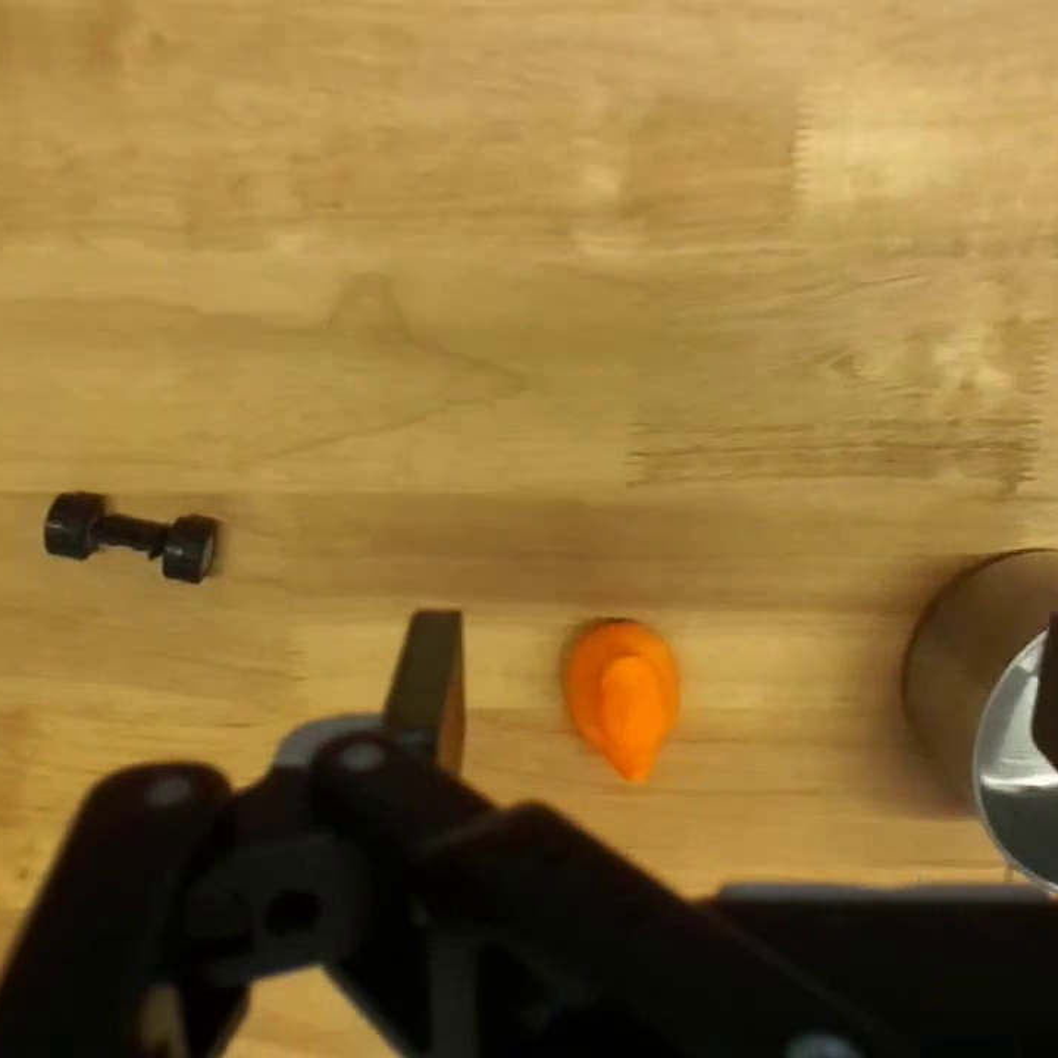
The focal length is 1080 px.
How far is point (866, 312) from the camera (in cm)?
34.9
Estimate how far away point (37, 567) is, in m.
0.36
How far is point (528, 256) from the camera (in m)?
0.34
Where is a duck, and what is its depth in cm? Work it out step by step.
Location: (623, 689)
Edge pixels: (621, 619), (621, 776)
Size in pixels = 776 − 619 = 157 px
True size ≈ 5.1 cm
Depth = focal length × true size / size in pixels = 1080 × 5.1 / 157 = 35.1 cm
